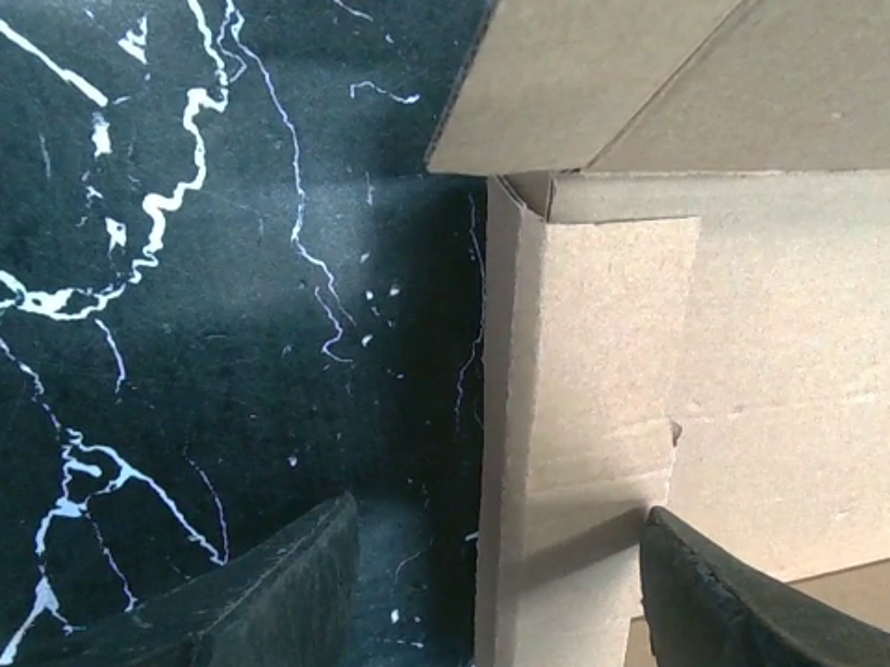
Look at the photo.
(1) Please say whether the lid at (614, 73) appears left or right of the box at (800, 312) in the photo.
Solution: Left.
(2) Measured from the camera, is the box at (800, 312) closer or farther than the lid at (614, 73)?
Solution: Farther.
